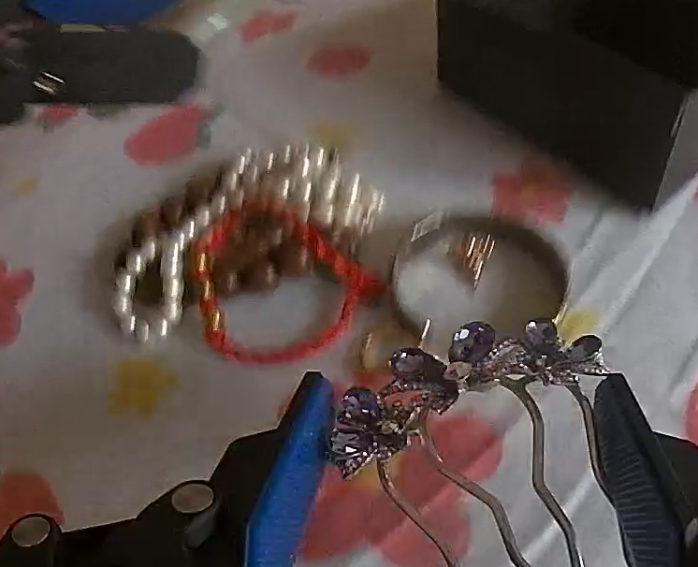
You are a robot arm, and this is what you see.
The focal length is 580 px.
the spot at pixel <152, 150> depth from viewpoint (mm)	269
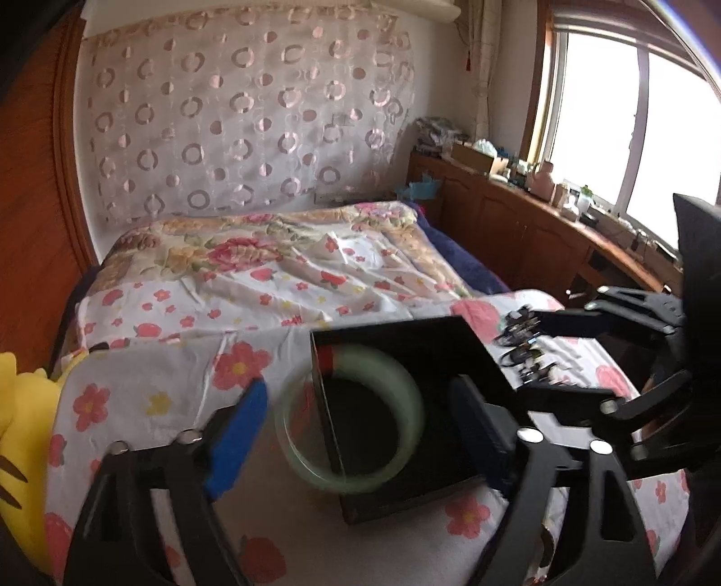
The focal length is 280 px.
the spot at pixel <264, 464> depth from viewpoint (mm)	164
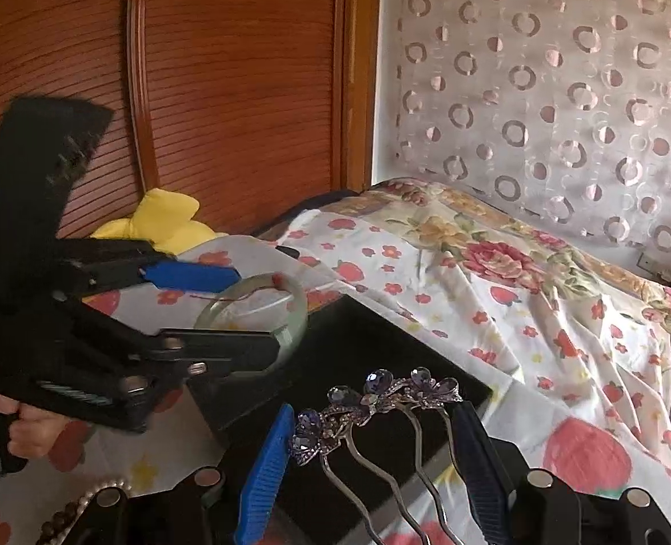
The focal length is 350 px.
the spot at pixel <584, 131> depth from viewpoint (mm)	1331
